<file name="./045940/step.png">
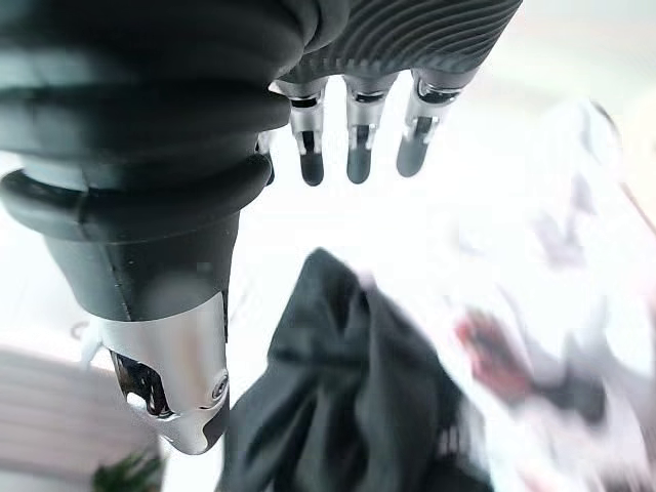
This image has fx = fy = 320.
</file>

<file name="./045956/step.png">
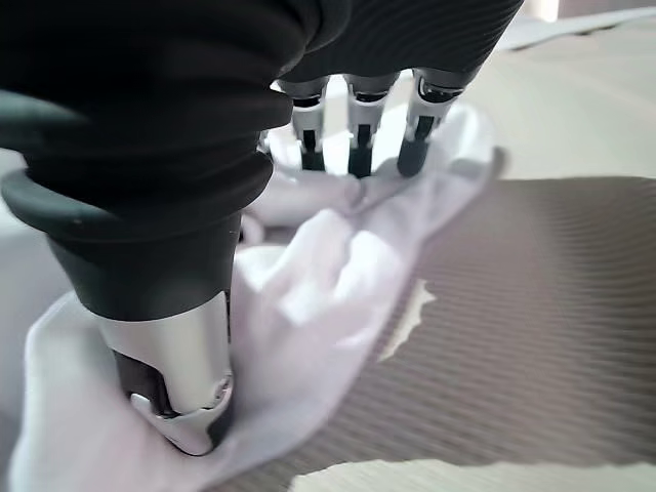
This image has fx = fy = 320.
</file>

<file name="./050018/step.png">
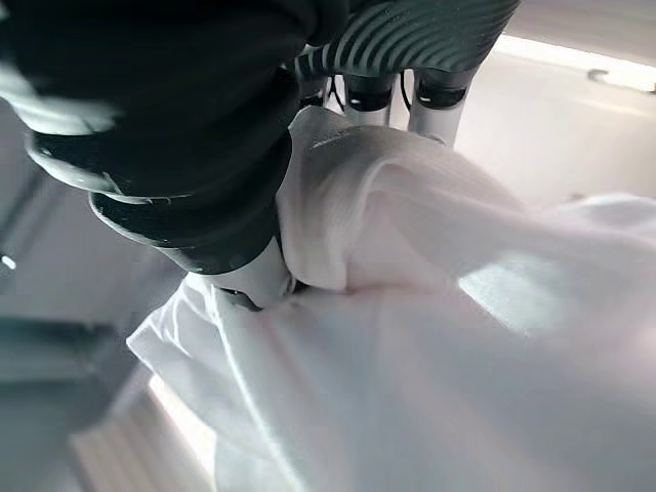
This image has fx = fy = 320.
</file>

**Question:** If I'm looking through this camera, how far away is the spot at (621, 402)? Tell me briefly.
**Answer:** About 4 inches from the camera.

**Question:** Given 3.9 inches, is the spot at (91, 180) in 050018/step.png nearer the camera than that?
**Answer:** Yep.

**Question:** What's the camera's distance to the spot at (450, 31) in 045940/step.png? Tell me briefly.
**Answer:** Around 3 inches.

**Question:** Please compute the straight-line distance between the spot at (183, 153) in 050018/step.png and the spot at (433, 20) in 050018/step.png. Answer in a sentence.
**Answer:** I get 3 inches.

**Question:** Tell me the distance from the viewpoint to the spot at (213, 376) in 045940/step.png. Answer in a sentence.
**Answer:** Its depth is about 3 inches.

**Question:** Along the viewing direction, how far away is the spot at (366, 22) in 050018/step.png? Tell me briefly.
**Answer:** Around 3 inches.

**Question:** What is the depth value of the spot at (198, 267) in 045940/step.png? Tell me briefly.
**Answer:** Roughly 3 inches from the viewpoint.

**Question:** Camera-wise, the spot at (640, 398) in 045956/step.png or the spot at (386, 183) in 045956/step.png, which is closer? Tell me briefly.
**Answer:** The spot at (640, 398) in 045956/step.png.

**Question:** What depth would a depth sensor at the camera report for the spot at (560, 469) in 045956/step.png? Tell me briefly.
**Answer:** Roughly 4 inches.

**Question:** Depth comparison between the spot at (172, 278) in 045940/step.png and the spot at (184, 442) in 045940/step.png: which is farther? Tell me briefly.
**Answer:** Probably the spot at (184, 442) in 045940/step.png.

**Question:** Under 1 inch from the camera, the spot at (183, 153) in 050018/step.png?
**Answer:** Nope.

